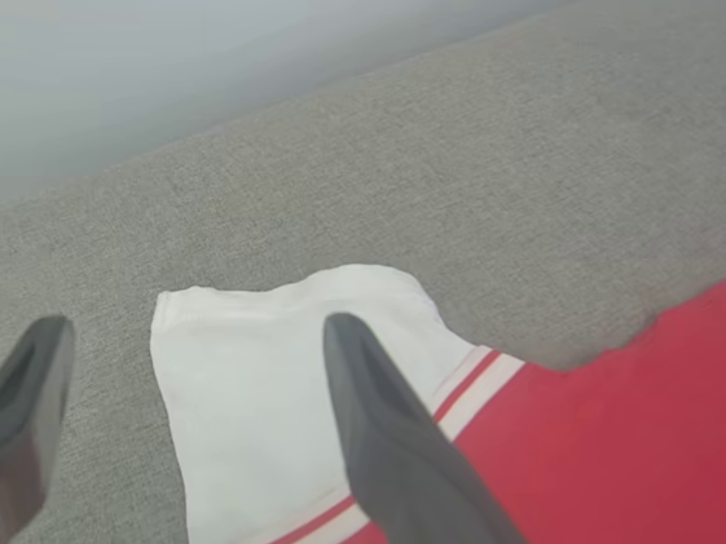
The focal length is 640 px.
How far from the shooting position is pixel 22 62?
0.387 m

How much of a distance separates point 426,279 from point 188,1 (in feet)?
0.866

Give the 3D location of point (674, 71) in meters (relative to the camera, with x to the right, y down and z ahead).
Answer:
(0.195, -0.127, 0.449)

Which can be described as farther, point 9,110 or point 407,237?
point 9,110

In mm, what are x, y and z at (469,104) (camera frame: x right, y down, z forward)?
(63, -103, 411)

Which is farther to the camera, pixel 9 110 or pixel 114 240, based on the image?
pixel 9 110

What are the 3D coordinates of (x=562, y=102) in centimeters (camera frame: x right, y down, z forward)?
(11.9, -10.3, 42.0)

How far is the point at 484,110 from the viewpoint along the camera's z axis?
1.342 ft

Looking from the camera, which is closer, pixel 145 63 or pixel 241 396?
pixel 241 396

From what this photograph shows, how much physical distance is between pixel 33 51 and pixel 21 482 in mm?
396

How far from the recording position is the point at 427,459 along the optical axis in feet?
0.257

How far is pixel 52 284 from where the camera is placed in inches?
11.78

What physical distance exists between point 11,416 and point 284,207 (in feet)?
0.903

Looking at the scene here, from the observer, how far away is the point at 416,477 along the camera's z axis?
0.252 ft

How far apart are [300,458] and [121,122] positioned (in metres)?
0.325

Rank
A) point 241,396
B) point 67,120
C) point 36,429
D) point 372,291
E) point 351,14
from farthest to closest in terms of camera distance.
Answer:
point 351,14 → point 67,120 → point 372,291 → point 241,396 → point 36,429

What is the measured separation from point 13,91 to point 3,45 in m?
0.035

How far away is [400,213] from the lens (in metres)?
0.352

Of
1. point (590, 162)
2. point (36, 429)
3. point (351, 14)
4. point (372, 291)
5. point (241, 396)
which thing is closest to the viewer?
point (36, 429)

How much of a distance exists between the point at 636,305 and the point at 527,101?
0.484ft

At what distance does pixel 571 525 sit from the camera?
0.898 ft

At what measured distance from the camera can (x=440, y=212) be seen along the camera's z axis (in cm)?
35.5

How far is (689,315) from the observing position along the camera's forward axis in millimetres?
338
